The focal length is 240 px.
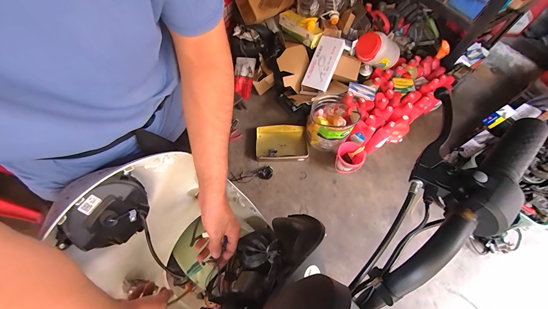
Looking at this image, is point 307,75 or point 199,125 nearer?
point 199,125

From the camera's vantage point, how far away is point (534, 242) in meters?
1.28

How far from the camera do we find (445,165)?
259mm

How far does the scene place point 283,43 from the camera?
4.881 feet

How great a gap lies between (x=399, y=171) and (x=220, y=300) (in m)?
1.46

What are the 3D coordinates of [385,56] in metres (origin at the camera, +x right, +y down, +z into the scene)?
(0.697, -0.612, 1.472)

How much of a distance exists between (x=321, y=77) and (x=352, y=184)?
661mm

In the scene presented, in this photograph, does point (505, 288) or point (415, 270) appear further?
point (505, 288)

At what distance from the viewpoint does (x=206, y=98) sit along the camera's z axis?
0.37 m

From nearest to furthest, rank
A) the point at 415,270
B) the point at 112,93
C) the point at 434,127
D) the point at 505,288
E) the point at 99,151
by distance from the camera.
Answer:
the point at 415,270 → the point at 112,93 → the point at 99,151 → the point at 505,288 → the point at 434,127

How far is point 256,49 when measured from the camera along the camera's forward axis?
156.4 centimetres

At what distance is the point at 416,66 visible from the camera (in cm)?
153.0

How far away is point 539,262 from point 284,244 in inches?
67.24

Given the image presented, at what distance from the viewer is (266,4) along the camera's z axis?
139.6cm

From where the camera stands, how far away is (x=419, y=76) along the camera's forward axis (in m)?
1.60

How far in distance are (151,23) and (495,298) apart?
1779mm

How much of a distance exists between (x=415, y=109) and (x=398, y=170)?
1.340ft

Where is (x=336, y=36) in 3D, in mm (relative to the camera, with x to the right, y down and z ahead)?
(392, -735, 1463)

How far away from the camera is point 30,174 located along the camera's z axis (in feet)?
1.30

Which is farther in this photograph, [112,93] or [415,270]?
[112,93]

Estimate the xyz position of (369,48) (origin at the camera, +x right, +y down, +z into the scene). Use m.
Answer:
(0.573, -0.639, 1.416)

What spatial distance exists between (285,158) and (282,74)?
540 millimetres

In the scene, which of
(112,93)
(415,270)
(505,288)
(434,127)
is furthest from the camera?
(434,127)
